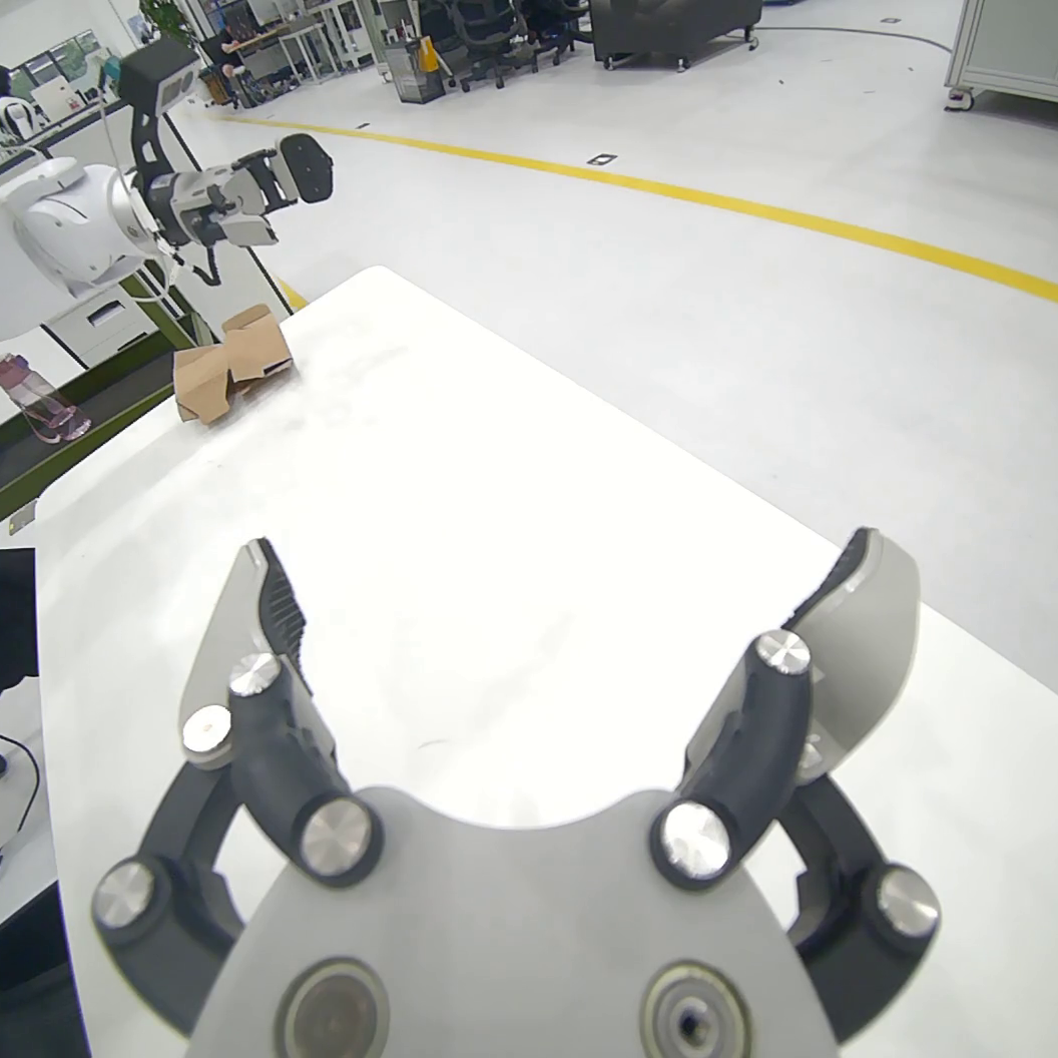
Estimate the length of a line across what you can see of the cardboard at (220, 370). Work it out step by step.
Physical span: about 15.3 cm
Opposite edges: (176, 398), (281, 333)
Span in pixels = sqrt((281 - 176)^2 + (398 - 333)^2) = 123 px
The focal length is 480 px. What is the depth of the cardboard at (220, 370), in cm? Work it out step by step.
Depth = focal length * physical span / span in pixels = 480 * 15.3 / 123 = 59.7 cm
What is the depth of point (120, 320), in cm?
100.5
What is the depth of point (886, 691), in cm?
7.5
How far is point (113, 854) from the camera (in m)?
0.326
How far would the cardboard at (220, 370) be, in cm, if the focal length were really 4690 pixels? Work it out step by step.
Depth = focal length * physical span / span in pixels = 4690 * 15.3 / 123 = 583.4 cm
